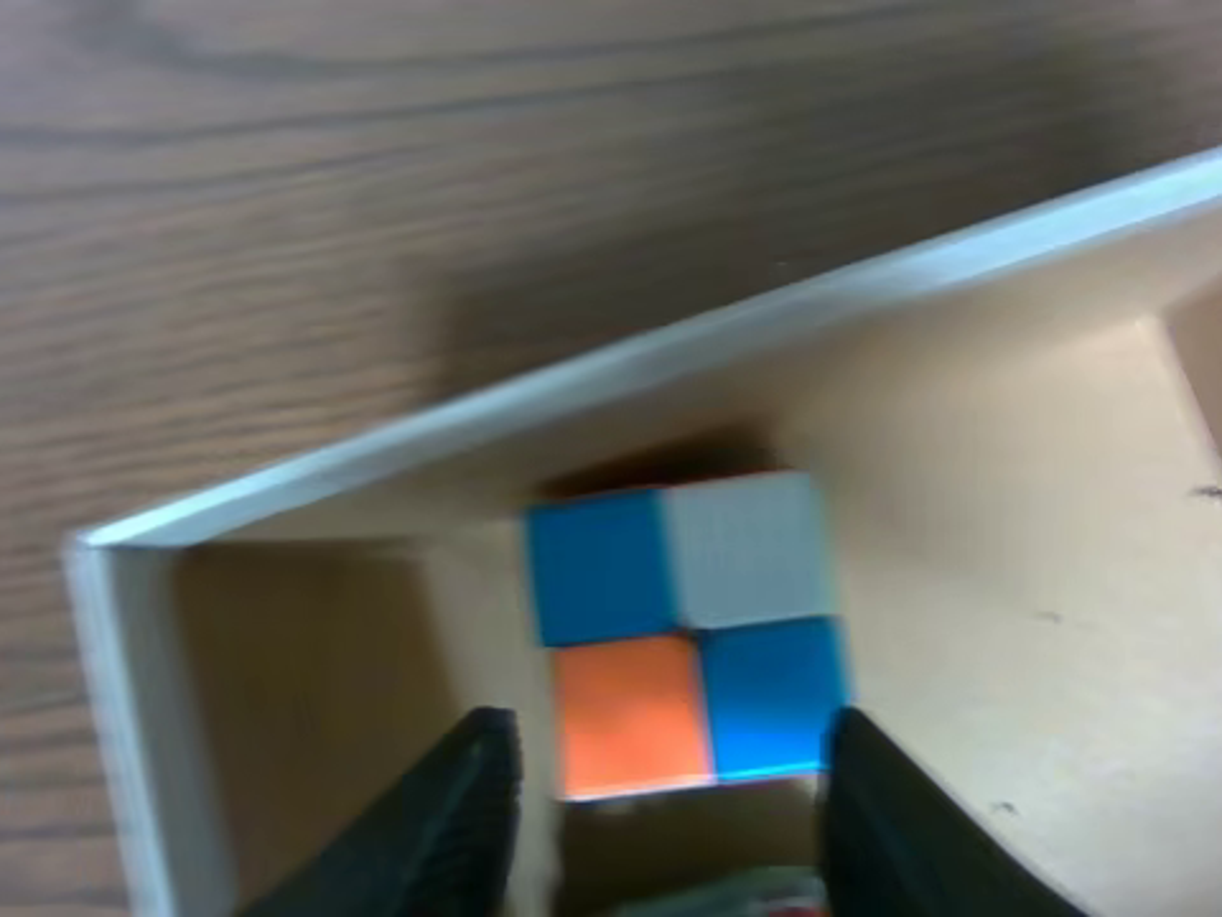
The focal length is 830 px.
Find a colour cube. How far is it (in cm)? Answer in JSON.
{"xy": [678, 571], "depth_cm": 13.7}
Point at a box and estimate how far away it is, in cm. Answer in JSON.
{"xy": [1108, 398], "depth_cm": 18.6}
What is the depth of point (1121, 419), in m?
0.18
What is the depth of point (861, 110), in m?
0.20
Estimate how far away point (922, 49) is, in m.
0.20
